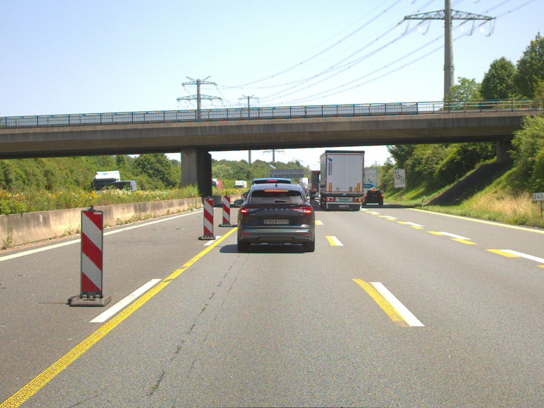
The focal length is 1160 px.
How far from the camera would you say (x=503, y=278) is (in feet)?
64.3

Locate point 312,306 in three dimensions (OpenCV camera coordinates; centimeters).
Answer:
(51, 130, 1481)

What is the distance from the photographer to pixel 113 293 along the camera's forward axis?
581 inches

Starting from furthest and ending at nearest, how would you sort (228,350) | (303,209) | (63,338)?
(303,209)
(63,338)
(228,350)

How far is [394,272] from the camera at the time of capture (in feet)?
68.0

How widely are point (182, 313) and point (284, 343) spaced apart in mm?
2979

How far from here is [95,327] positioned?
41.0ft

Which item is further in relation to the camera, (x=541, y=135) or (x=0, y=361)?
(x=541, y=135)

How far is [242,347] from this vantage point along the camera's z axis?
10949mm

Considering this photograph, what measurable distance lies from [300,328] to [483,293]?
5.21m

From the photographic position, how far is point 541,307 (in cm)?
1500

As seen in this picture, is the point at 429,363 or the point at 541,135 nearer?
the point at 429,363

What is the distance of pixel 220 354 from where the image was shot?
10.5 m

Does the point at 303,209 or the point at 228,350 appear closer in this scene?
the point at 228,350

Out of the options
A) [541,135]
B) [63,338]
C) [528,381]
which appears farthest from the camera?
[541,135]

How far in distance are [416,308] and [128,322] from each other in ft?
12.5

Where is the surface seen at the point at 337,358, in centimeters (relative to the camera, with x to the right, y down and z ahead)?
(58, 135, 1029)

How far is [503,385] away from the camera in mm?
8937

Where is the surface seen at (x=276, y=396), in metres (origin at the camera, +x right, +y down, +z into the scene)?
(0.04, 1.41, 8.59)

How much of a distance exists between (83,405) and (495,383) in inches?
127

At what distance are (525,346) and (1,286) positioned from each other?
344 inches

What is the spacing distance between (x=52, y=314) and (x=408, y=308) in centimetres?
437

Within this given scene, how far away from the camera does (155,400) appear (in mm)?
8277
